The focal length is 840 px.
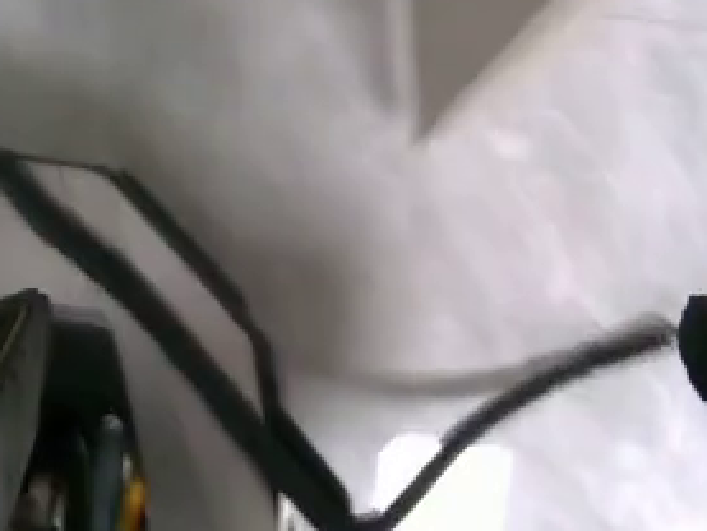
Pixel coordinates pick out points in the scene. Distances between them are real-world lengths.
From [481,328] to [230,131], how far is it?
0.29 m

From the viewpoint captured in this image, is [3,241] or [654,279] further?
[654,279]

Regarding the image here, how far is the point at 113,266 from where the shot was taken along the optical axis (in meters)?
0.52

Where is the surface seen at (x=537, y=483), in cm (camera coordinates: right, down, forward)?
(17.3, 20.7, 78.7)

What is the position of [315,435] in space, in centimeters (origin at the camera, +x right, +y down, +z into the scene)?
(-3.6, 16.0, 77.8)

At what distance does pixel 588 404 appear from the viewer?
786 mm

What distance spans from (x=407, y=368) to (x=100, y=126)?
357 millimetres

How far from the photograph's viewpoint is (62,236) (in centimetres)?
51.6

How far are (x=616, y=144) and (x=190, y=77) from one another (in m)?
0.39

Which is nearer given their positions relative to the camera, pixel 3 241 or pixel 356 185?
pixel 3 241

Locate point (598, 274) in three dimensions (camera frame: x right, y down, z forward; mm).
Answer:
(224, 10, 784)

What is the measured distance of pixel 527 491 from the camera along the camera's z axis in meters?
0.79

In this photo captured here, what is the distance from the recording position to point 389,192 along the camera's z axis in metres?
0.77

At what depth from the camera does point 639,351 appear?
0.79 m

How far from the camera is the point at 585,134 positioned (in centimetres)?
78.3

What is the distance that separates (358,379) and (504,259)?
0.569ft

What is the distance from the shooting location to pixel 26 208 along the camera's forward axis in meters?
0.51

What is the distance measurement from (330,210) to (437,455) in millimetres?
250

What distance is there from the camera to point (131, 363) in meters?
0.52

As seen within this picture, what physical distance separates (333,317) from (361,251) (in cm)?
6.6
